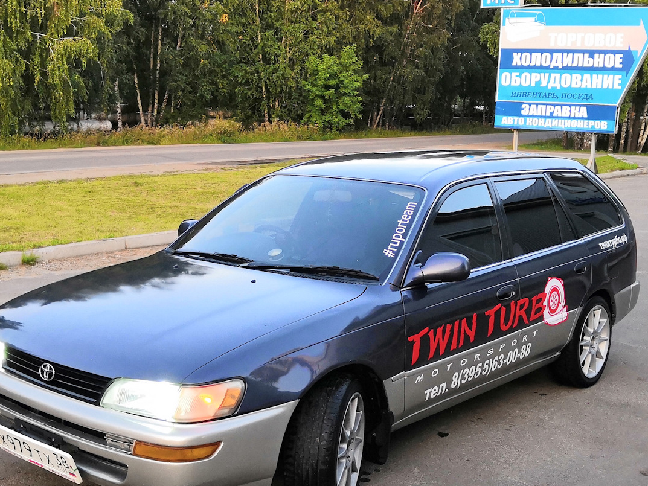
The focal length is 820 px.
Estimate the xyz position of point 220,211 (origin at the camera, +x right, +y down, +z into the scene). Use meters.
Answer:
(-0.65, -0.20, 5.24)

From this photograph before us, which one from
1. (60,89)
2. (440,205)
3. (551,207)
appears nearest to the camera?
(440,205)

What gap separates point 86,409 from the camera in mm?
3355

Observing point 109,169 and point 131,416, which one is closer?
point 131,416

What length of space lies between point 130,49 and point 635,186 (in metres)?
25.6

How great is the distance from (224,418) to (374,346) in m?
0.88

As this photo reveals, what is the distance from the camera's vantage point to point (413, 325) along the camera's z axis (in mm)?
4127

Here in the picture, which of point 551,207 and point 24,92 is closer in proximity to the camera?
point 551,207

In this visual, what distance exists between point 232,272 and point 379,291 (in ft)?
2.68

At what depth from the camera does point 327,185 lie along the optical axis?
4.86 metres

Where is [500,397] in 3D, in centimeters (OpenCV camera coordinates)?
(120, 105, 555)

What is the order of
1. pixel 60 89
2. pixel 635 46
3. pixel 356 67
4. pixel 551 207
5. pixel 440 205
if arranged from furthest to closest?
pixel 356 67 → pixel 60 89 → pixel 635 46 → pixel 551 207 → pixel 440 205

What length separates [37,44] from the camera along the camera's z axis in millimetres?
28417

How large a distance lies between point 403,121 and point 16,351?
5221 centimetres

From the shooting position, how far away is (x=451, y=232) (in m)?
4.58

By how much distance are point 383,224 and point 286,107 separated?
1605 inches

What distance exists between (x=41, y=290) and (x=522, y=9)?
17.0m

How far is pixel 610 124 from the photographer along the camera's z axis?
18.4 m

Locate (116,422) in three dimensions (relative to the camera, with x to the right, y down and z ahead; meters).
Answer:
(-0.82, 0.71, 3.27)

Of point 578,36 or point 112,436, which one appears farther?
point 578,36

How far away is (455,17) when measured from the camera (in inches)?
2063

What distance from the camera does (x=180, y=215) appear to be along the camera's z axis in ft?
43.0

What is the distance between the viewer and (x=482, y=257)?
15.6 feet
